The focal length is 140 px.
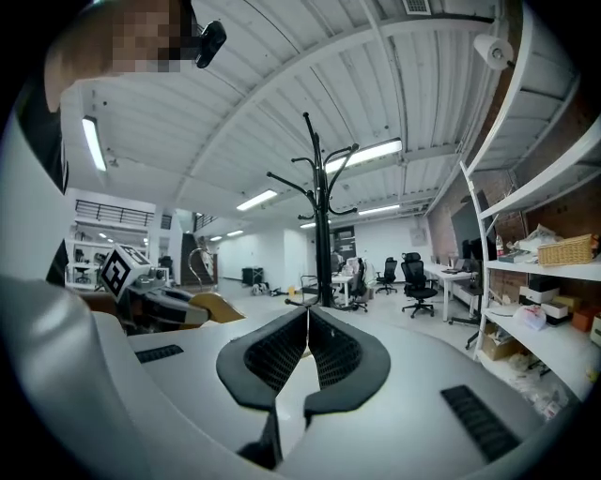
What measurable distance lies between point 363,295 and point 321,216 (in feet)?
10.90

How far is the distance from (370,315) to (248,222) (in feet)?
16.31

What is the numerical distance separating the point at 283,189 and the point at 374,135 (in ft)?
7.43

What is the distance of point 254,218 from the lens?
5.00 metres

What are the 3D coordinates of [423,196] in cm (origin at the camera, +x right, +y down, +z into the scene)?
(336.4, -118.6, 327.7)

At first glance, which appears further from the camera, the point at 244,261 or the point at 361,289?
the point at 244,261

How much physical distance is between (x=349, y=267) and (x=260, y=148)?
10.636 ft

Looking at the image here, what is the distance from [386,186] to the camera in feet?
10.52

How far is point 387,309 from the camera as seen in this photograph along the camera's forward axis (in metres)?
2.62

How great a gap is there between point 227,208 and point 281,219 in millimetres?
1837

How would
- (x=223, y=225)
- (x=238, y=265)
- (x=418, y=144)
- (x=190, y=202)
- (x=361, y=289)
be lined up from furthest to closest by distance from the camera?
(x=238, y=265), (x=223, y=225), (x=190, y=202), (x=361, y=289), (x=418, y=144)

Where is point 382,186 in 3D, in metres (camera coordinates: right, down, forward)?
(1.964, -1.317, 3.223)

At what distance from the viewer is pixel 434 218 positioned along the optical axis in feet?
11.42

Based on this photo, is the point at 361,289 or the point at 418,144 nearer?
the point at 418,144

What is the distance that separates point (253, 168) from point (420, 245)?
561.7 cm

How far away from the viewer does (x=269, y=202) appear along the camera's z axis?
11.946 feet

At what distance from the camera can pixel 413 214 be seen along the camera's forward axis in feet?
14.18

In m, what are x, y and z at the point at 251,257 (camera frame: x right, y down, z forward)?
(-2.155, 0.782, 5.410)

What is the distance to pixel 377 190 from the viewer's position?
3482mm

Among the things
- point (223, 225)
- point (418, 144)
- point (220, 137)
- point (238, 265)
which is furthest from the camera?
point (238, 265)

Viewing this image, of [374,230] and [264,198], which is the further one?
[374,230]

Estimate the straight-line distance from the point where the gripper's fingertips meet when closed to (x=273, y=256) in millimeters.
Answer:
5009

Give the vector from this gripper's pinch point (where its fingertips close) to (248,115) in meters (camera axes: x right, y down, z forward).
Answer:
(-0.684, -1.540, 1.228)

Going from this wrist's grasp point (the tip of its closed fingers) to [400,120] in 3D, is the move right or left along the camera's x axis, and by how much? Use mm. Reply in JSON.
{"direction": "right", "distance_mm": 1256}

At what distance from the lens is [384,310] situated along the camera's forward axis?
8.538 ft

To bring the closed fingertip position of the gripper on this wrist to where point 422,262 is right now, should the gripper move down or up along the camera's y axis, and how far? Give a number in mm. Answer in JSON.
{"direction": "down", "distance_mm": 441}

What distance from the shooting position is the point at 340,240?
222.85 inches
